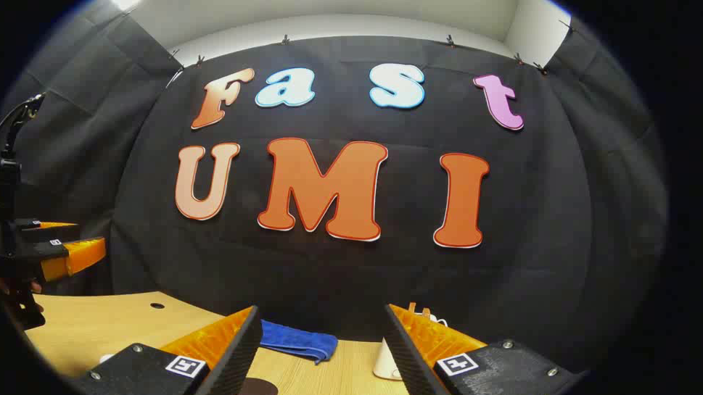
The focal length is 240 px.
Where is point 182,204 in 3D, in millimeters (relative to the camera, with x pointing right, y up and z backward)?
(-584, -19, -656)

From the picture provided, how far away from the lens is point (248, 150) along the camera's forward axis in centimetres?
67.4

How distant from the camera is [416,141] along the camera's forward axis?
0.626 m

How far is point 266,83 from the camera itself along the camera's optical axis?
2.460ft

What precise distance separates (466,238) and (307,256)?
1.388 feet

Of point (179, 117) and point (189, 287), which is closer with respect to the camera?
point (189, 287)

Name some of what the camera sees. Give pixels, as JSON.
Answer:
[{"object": "dark round coaster", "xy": [256, 390]}]

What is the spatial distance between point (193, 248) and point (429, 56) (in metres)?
1.179

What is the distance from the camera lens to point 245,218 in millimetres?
626

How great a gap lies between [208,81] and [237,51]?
0.842 ft

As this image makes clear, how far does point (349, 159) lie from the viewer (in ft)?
2.064

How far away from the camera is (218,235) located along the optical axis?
0.624 metres

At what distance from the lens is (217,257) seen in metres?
0.609

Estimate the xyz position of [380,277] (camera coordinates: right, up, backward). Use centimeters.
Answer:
(8.0, -23.1, -56.6)

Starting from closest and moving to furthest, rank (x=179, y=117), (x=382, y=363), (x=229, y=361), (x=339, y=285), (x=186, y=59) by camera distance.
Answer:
(x=229, y=361) < (x=382, y=363) < (x=339, y=285) < (x=179, y=117) < (x=186, y=59)

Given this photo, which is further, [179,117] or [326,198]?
[179,117]

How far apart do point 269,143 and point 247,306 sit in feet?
1.888

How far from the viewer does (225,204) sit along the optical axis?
0.640 metres
